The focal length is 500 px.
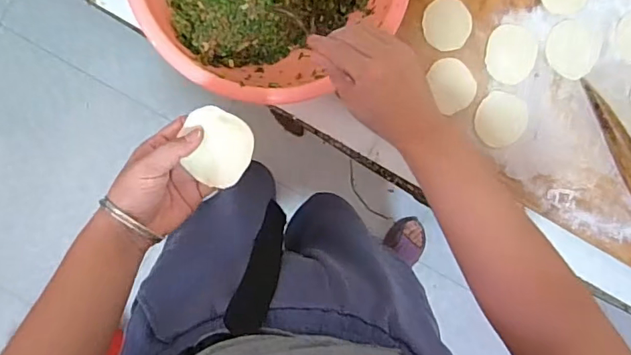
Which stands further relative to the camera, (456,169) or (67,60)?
(67,60)

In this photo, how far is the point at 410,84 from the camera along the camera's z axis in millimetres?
403

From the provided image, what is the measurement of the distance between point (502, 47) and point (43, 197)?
1.274 m

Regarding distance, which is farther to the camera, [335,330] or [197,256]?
[197,256]

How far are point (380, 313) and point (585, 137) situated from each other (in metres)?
0.365

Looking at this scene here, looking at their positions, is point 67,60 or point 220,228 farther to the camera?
point 67,60

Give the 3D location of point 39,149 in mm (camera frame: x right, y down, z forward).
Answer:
(-751, -78, 1362)

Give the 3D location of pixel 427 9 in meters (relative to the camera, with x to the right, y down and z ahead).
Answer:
(0.134, -0.201, 0.601)

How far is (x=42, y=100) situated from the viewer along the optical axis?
1.324 meters

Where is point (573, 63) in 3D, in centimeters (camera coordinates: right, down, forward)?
(31.9, -14.2, 62.0)

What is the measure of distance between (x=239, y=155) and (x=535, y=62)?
40.7cm

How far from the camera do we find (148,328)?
46.9 centimetres

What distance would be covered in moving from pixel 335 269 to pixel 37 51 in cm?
115.6

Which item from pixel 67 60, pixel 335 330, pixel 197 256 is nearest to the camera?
pixel 335 330

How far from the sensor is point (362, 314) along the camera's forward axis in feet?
1.494

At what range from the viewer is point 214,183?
1.455 ft

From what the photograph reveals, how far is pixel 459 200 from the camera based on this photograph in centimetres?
41.2

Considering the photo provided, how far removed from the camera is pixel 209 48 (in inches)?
21.83

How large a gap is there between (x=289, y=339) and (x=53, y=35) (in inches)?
47.65

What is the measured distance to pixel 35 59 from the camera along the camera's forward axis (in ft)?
4.251

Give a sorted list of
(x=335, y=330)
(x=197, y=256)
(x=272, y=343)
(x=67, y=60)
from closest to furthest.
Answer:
(x=272, y=343) < (x=335, y=330) < (x=197, y=256) < (x=67, y=60)

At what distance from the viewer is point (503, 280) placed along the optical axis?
39.6cm

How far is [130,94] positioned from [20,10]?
1.133ft
